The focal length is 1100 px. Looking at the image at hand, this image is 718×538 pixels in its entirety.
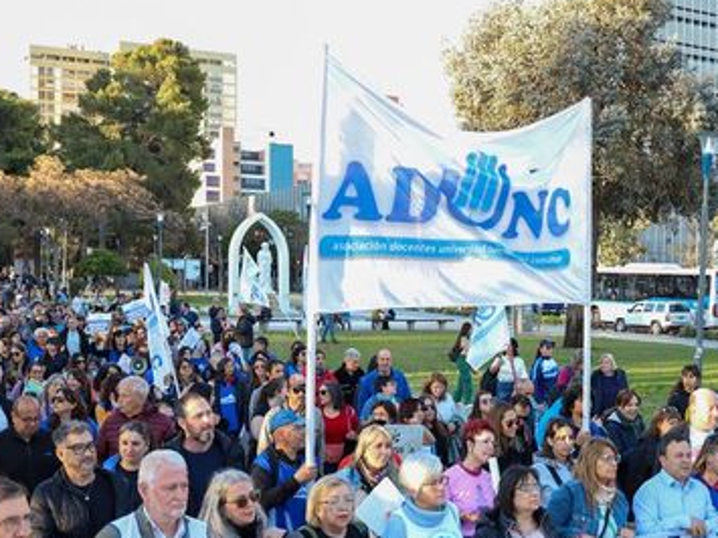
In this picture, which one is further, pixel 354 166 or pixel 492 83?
pixel 492 83

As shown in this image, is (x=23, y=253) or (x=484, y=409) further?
(x=23, y=253)

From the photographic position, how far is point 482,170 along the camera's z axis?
7972mm

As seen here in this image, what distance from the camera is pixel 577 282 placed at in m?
8.43

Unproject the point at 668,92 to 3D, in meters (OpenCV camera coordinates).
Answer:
(9.60, -5.54, 33.49)

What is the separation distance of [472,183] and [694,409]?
7.39ft

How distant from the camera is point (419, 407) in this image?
9.88 meters

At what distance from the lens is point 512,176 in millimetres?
8147

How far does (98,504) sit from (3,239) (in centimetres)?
6569

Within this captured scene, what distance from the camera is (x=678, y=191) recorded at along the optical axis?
113 feet

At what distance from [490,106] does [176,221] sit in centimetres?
4007

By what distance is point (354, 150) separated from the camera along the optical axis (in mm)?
7327

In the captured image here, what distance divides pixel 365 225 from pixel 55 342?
447 inches

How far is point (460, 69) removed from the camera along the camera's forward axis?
3617cm

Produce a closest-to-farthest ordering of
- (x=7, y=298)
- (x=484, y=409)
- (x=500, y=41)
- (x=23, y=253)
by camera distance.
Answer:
1. (x=484, y=409)
2. (x=500, y=41)
3. (x=7, y=298)
4. (x=23, y=253)

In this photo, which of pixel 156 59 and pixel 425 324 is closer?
pixel 425 324

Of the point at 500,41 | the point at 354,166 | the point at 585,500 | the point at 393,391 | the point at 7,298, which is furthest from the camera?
the point at 7,298

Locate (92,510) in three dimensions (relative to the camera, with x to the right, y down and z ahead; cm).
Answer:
(-137, 126, 596)

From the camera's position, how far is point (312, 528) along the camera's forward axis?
5226 millimetres

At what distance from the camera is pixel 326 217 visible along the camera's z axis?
7.21 m

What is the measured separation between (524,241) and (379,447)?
2530mm

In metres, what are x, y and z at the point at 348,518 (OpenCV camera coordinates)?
(-0.05, 1.18, 5.21)

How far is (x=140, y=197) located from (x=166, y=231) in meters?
4.58
